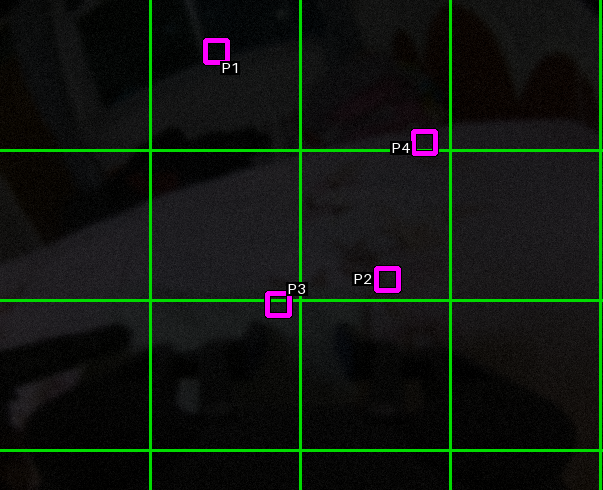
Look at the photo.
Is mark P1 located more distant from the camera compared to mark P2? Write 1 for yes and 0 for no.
1
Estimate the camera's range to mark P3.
around 16.2 cm
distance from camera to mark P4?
around 35.1 cm
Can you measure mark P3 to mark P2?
around 9.0 cm
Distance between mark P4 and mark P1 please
around 167.8 cm
